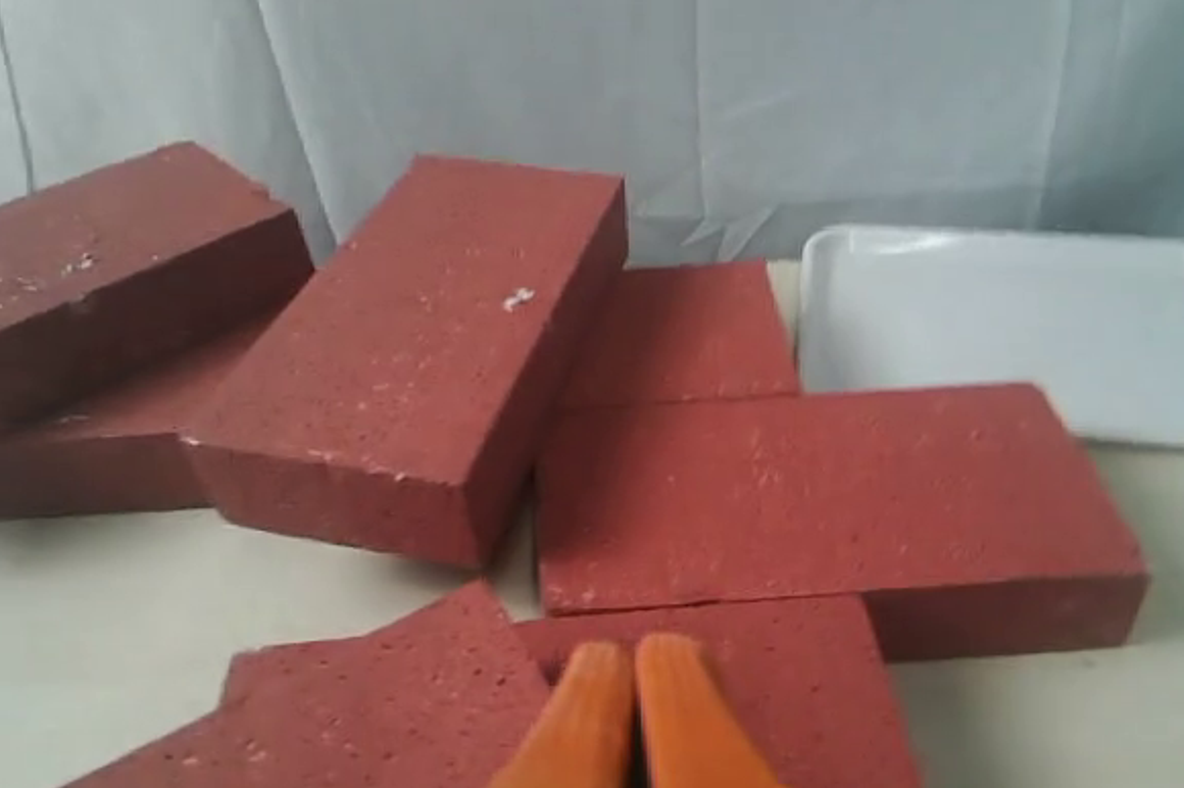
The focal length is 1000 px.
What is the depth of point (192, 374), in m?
0.50
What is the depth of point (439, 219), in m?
0.51
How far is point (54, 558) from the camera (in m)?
0.48
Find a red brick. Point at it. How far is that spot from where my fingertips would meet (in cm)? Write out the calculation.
Where the fingertips would meet: pixel (639, 716), depth ≈ 12.0 cm
Red brick: pixel (948, 505), depth ≈ 41.5 cm
Forward = object depth - fingertip depth = 41.5 - 12.0 = 29.5 cm
Right of the fingertips ≈ 12.6 cm
Down from the fingertips ≈ -0.9 cm
Total distance = √(forward² + right² + down²) = √(29.5² + 12.6² + (-0.9)²) = 32.1 cm
